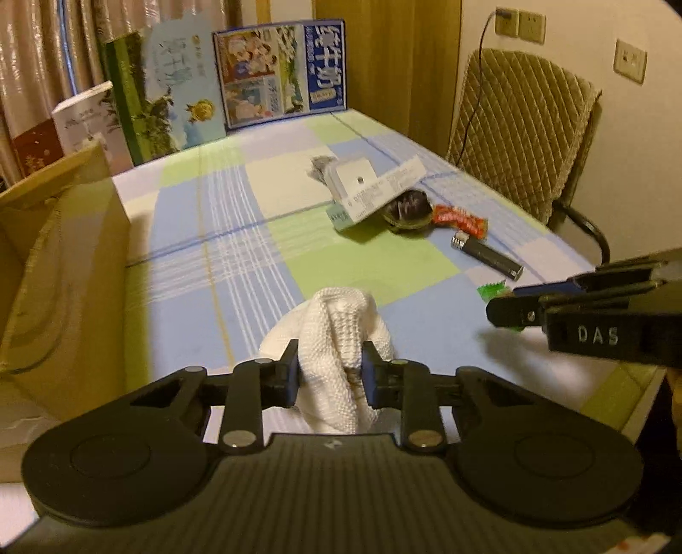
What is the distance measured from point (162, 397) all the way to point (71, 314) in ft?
0.478

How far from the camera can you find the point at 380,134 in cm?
56.5

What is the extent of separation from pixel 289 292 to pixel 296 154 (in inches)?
12.05

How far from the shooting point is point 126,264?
32.1 cm

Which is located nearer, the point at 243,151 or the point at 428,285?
the point at 428,285

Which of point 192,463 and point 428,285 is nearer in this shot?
point 192,463

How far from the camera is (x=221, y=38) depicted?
477 millimetres

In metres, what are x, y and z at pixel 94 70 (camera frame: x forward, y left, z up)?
(0.882, 1.048, 0.873)

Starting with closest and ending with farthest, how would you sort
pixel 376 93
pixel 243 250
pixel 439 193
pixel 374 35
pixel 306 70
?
pixel 243 250 → pixel 439 193 → pixel 306 70 → pixel 374 35 → pixel 376 93

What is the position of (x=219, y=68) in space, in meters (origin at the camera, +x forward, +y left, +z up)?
(0.518, 0.229, 0.405)

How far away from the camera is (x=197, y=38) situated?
428 millimetres

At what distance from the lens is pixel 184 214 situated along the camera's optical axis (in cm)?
38.9

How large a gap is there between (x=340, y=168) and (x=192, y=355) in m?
0.253

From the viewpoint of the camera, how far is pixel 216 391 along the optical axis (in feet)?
0.300

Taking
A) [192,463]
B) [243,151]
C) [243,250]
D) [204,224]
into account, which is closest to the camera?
[192,463]

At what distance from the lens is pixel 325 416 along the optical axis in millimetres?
125

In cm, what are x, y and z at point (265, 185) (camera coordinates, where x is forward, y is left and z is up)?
(43.2, 9.6, 11.9)

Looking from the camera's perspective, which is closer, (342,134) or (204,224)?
(204,224)

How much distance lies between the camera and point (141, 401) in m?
0.071

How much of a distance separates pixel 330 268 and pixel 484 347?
0.160 meters

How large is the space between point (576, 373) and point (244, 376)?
260 mm

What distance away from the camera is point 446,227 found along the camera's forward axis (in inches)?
13.74

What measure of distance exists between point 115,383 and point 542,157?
36.10 inches
